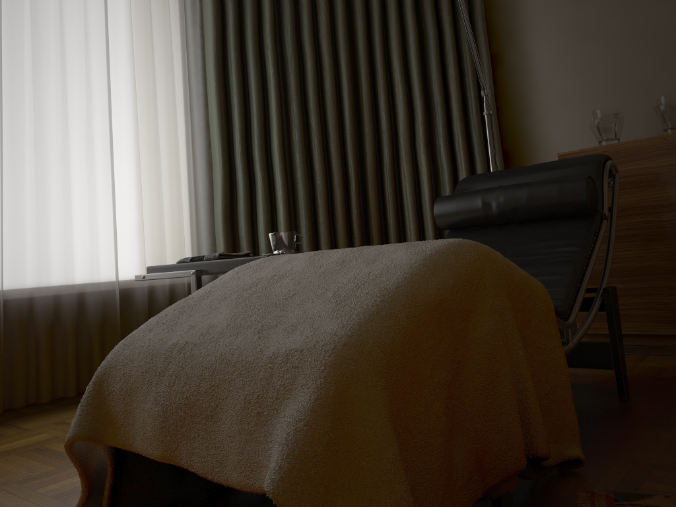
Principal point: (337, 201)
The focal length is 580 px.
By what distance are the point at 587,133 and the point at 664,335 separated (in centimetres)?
109

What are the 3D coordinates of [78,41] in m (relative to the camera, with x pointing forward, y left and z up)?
(2.54, 1.13, 0.70)

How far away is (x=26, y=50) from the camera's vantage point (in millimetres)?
2363

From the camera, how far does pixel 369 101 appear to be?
3.07 m

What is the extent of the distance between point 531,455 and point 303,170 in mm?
2025

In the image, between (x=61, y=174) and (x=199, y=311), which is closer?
(x=199, y=311)

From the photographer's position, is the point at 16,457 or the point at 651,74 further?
the point at 651,74

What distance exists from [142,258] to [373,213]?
1.15m

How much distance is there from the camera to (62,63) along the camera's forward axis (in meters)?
2.43

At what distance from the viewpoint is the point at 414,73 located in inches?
122

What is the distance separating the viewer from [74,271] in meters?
2.38

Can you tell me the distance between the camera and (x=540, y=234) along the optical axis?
6.39ft

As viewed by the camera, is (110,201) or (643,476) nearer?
(643,476)

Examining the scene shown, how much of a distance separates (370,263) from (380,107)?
6.85 feet

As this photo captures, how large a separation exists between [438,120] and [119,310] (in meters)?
1.81

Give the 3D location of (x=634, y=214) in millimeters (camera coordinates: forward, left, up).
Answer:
(2457, -1248, -56)

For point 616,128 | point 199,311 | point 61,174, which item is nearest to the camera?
point 199,311

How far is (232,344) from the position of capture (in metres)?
0.95

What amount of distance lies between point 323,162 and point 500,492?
6.86 ft

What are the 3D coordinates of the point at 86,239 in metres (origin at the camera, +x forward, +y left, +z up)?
(2.45, 1.06, -0.16)

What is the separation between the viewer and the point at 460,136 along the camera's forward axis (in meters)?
3.06

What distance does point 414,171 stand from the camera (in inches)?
123

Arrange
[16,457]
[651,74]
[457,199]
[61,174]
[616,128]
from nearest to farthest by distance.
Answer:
[16,457]
[457,199]
[61,174]
[616,128]
[651,74]
